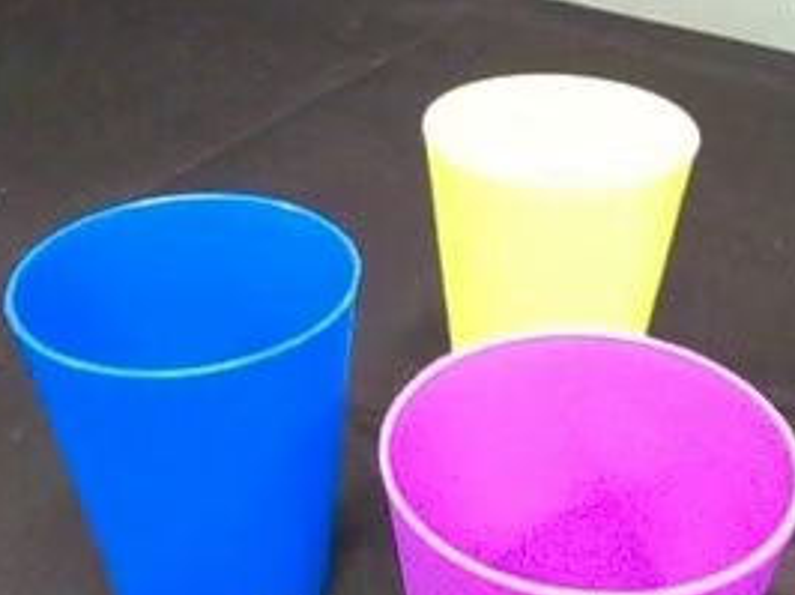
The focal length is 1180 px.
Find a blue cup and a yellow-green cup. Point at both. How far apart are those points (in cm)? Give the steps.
Blue cup: at (180, 324), depth: about 25.3 cm
Yellow-green cup: at (587, 234), depth: about 25.1 cm
Difference across the image: about 8.9 cm
Depth difference = 25.3 - 25.1 = 0.2 cm
Total distance = sqrt(difference across the image^2 + depth difference^2) = sqrt(8.9^2 + 0.2^2) = 8.9 cm
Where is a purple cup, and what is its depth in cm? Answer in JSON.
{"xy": [599, 494], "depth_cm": 21.7}
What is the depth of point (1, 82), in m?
0.49
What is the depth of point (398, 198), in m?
0.42
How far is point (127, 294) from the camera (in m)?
0.24
